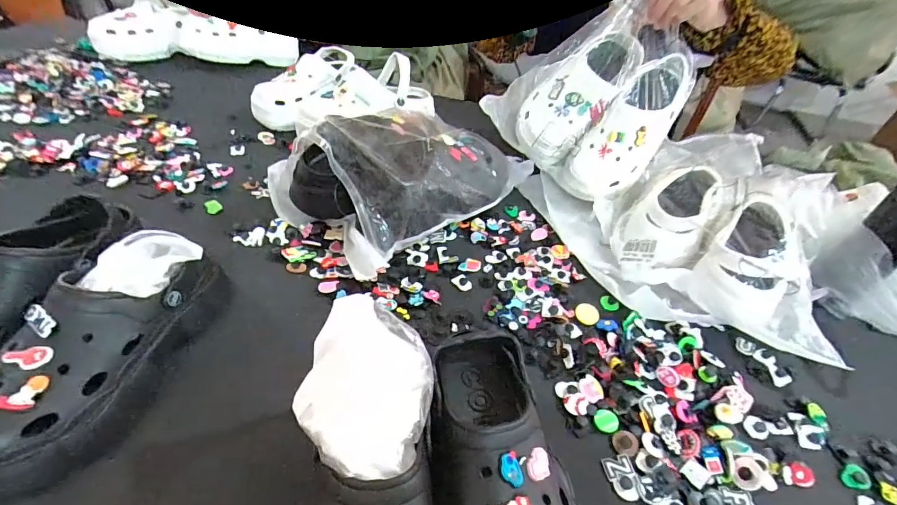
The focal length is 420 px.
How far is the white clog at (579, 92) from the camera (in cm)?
68.8
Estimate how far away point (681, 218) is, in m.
0.552
